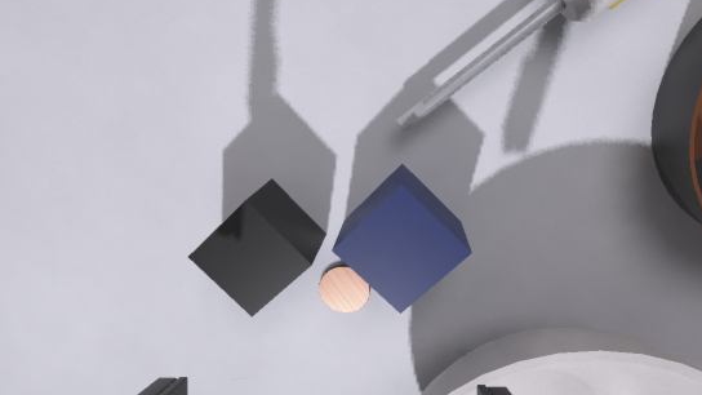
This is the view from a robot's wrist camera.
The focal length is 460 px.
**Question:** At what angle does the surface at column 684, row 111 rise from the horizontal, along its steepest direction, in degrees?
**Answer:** 88

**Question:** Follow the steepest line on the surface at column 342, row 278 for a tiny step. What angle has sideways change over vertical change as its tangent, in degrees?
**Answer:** 90

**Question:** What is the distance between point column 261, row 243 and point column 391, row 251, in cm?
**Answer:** 4.1

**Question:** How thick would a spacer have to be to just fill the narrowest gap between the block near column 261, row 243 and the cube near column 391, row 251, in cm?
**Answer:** 0.9

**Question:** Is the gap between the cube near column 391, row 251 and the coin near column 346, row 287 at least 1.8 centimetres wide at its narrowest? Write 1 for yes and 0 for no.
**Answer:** 0

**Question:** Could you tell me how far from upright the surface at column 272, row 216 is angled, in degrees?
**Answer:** 1

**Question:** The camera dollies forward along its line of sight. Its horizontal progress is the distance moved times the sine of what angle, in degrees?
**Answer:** 17

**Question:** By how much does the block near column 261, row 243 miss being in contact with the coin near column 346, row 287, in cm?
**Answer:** 1.1

